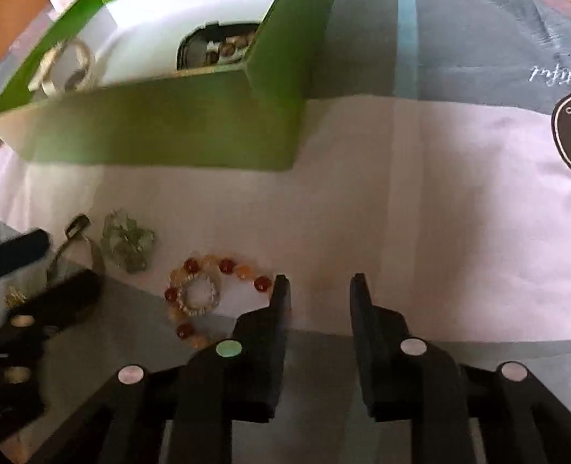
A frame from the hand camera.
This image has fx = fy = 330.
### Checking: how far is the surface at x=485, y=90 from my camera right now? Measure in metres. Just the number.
0.161

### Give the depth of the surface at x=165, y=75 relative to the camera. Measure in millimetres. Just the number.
120

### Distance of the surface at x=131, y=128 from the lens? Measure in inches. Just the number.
6.3

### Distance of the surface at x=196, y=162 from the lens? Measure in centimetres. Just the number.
18.4

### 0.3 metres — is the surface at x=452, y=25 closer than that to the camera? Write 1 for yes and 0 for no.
1

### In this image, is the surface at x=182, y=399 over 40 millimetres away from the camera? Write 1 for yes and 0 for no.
1

